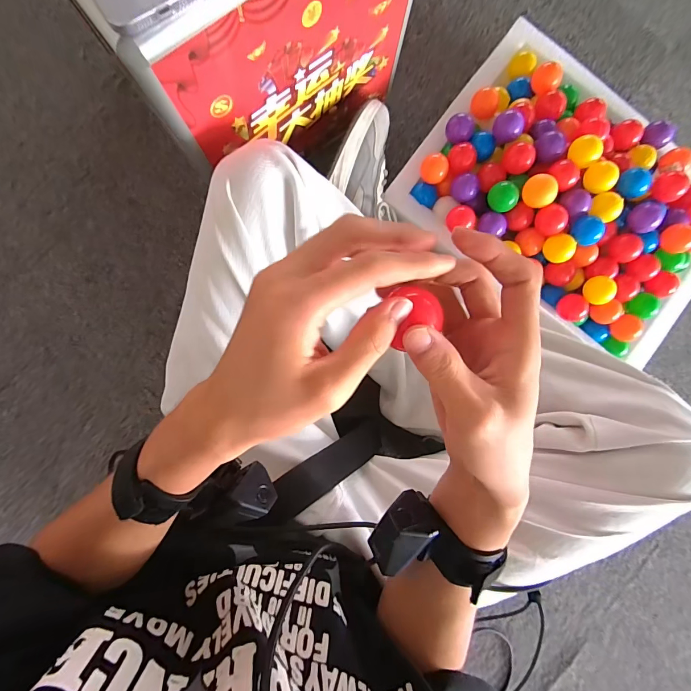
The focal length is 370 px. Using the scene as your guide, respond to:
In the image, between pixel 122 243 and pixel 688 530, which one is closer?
pixel 122 243

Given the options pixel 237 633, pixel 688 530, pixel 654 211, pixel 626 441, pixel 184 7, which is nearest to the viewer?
pixel 237 633

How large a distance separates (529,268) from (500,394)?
6.7cm

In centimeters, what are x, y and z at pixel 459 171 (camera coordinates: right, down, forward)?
(15.1, -23.1, 48.9)

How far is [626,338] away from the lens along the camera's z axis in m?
0.514

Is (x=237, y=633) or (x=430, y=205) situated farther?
(x=430, y=205)

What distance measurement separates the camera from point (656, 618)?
58.6 centimetres

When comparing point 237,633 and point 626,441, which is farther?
point 626,441

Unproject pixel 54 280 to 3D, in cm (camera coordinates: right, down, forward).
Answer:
(-41.8, -9.3, 53.1)

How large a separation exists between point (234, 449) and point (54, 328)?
0.490m

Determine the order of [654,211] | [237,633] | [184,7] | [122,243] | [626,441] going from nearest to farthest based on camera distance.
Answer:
[237,633] < [184,7] < [626,441] < [654,211] < [122,243]

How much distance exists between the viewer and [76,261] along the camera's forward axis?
1.744 feet

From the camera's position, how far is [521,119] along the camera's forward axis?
46.7 centimetres

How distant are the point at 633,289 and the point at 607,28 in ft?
1.517

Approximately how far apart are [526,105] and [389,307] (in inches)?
19.20

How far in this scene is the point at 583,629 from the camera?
0.582 meters

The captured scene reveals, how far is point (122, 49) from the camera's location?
26.2cm

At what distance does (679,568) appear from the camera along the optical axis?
59.5cm

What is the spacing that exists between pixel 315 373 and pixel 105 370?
19.25 inches

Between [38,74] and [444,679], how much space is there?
2.889ft

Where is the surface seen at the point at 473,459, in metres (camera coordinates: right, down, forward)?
(0.069, 0.061, 0.200)

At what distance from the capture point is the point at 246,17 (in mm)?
288

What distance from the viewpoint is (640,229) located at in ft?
1.583
